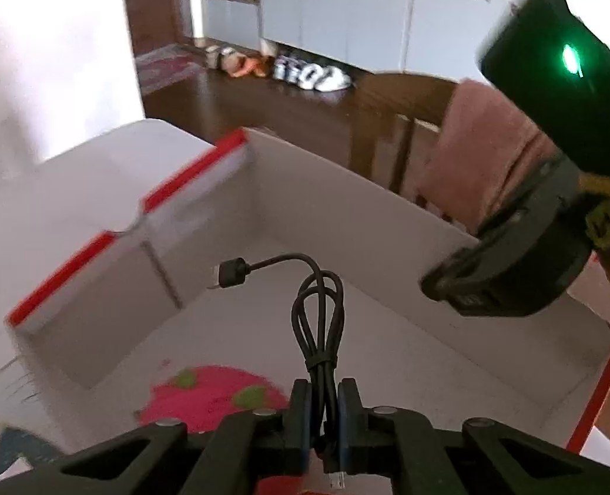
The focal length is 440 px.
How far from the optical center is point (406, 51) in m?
1.828

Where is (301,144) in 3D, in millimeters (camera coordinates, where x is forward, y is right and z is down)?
(1906, -19, -456)

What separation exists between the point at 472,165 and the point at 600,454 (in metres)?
0.437

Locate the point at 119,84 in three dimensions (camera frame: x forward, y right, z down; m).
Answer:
(1.208, -0.571, -0.509)

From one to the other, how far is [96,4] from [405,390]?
1.252 meters

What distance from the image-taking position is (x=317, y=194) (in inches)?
11.65

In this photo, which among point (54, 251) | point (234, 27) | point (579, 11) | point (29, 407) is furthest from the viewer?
point (234, 27)

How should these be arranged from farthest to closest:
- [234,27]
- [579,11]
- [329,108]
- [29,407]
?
[234,27], [329,108], [29,407], [579,11]

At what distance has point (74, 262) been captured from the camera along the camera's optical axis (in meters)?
0.240

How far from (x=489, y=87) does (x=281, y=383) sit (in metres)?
0.513

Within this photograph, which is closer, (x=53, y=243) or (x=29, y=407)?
(x=29, y=407)

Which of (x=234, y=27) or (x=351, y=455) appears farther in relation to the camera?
(x=234, y=27)

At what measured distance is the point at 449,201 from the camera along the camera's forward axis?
65.0cm

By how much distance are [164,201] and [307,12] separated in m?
2.192

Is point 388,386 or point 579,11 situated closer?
point 579,11

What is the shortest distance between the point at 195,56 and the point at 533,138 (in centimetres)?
267.3

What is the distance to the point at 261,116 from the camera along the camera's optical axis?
6.906 feet

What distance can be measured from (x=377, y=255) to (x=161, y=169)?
31.2 centimetres

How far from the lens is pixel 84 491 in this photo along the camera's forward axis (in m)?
0.059

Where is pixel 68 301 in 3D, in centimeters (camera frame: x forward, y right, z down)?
(24.4, -14.7, 3.1)

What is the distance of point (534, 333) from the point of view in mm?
233

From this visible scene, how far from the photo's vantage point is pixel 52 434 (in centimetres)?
26.5

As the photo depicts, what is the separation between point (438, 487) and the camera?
0.203ft
